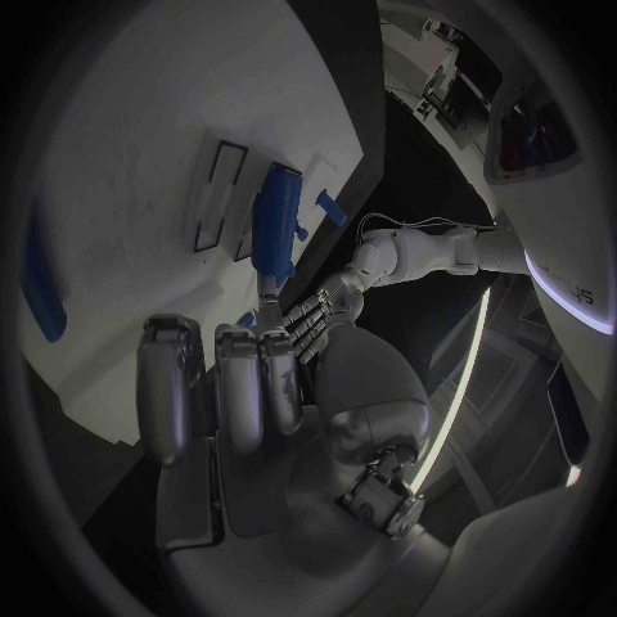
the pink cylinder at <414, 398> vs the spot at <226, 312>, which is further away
pink cylinder not visible
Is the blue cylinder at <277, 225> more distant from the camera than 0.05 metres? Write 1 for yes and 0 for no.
1
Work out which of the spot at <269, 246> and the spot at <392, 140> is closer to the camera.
spot at <269, 246>
